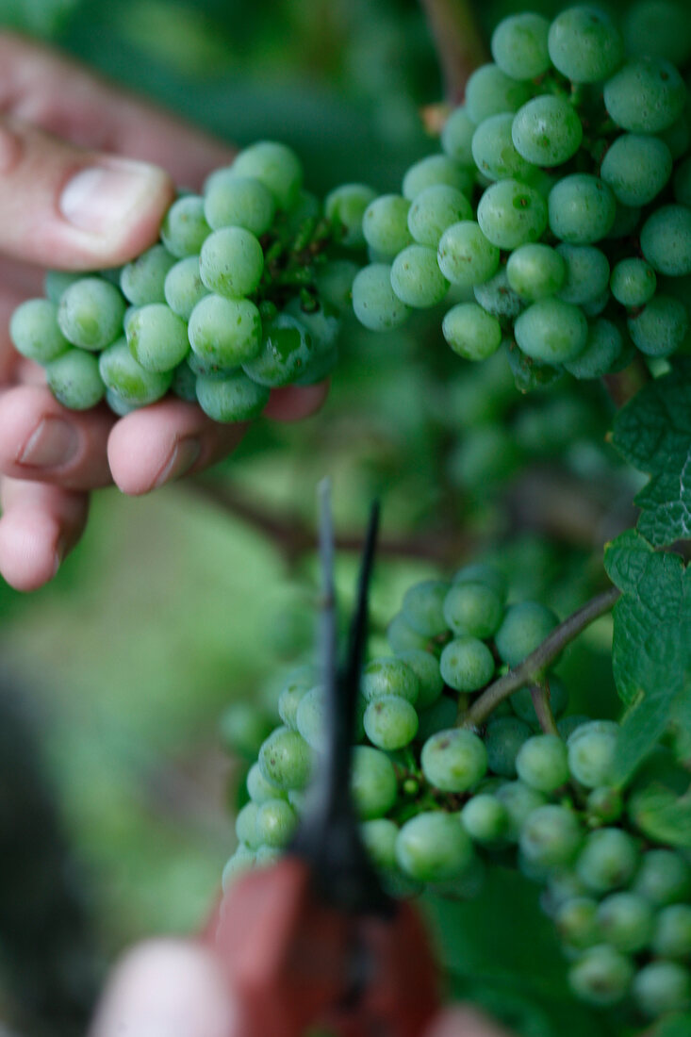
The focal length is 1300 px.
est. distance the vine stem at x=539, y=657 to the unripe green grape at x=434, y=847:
0.033m
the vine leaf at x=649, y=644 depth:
0.194m
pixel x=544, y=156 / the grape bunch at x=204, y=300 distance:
0.058m
